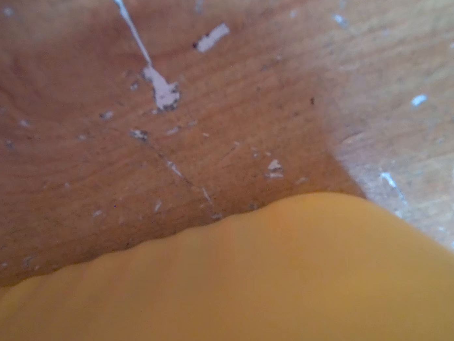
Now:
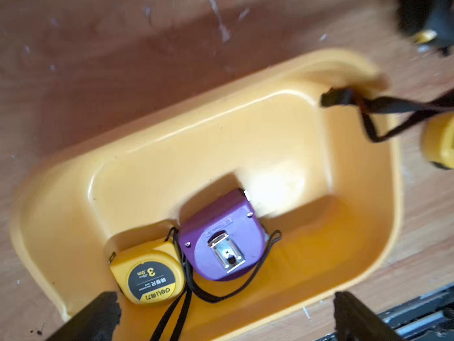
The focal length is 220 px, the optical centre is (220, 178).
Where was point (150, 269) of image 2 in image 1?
out of view
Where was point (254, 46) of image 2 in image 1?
[255, 111]
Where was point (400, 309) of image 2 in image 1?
out of view
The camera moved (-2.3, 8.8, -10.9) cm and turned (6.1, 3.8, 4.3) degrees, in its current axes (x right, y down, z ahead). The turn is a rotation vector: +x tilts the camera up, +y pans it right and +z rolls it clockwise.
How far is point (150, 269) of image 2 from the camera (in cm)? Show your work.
Same point in image 1: out of view, so can't triangulate
Depth by eye ≈ 19.3 cm
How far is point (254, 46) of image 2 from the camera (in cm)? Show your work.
Same point in image 1: (255, 111)
Lens distortion: small, but non-square pixels can throw off triangulation
Depth by eye ≈ 18.0 cm
